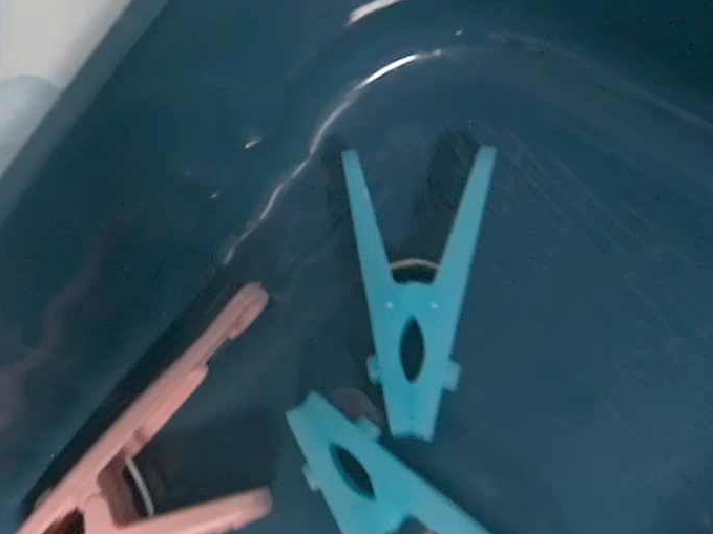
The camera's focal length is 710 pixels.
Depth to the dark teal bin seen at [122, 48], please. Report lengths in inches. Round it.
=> 4
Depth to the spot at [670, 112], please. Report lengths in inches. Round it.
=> 6
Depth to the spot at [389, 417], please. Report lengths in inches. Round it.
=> 6
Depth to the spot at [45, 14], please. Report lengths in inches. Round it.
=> 7
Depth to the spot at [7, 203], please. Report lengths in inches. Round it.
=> 4
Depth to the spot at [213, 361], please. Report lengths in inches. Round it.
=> 6
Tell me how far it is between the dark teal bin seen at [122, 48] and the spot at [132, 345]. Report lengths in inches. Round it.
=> 3
